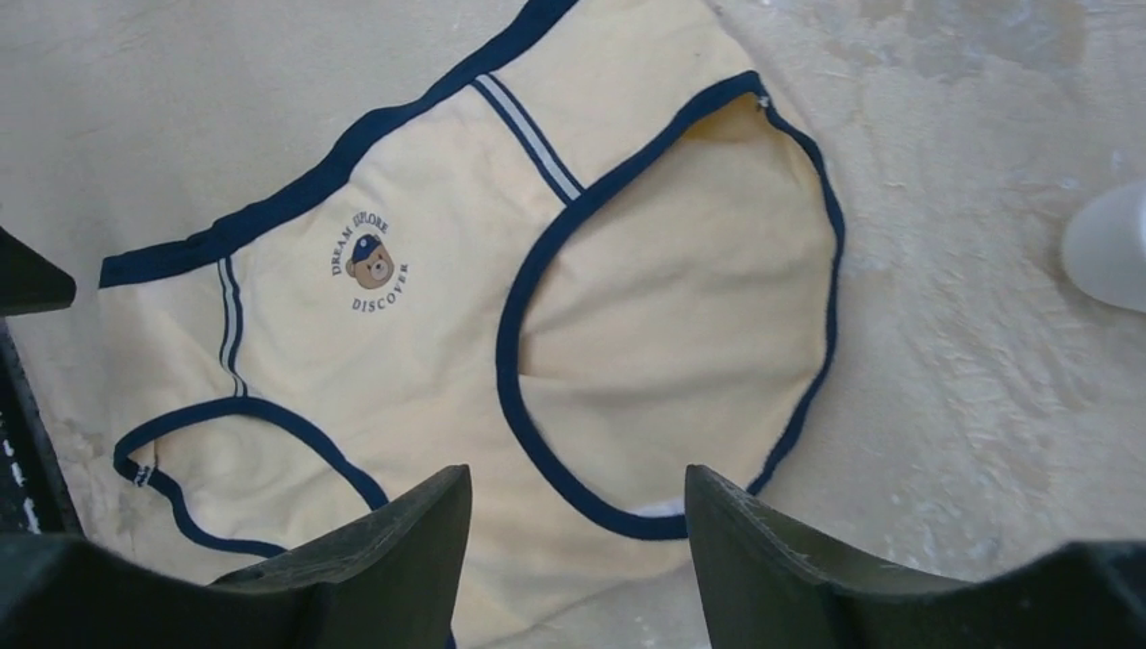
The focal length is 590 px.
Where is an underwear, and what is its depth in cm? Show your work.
Location: (523, 300)
Edges: (354, 124), (631, 578)
Span in pixels = √((631 − 354)² + (578 − 124)²) = 532 px
Physical span ≈ 20.8 cm
Distance from the camera = focal length × physical span ÷ span in pixels = 590 × 20.8 ÷ 532 = 23.1 cm
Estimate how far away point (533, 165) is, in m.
0.221
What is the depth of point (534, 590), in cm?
21.9
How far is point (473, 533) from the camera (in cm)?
22.5
